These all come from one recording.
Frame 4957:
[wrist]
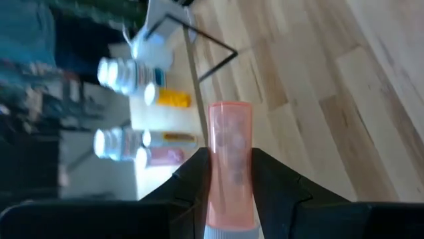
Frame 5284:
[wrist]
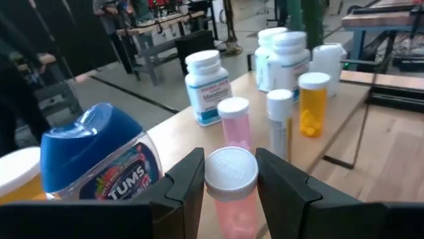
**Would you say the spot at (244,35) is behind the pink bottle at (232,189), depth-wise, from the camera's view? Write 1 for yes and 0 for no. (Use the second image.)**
1

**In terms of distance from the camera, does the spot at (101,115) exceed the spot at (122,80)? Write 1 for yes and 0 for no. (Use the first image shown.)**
1

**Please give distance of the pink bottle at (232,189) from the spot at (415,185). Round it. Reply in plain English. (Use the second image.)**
The estimated distance from the spot at (415,185) to the pink bottle at (232,189) is 0.4m.

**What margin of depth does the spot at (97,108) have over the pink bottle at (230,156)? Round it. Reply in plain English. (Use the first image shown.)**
The additional distance from the camera to the spot at (97,108), beyond the pink bottle at (230,156), is 3.3m.

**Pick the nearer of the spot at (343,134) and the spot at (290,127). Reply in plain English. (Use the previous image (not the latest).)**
Of the two, the spot at (343,134) and the spot at (290,127), the one nearest the camera is the spot at (343,134).

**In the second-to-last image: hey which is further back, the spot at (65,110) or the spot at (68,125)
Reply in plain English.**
Out of the spot at (65,110) and the spot at (68,125), the one further from the camera is the spot at (68,125).

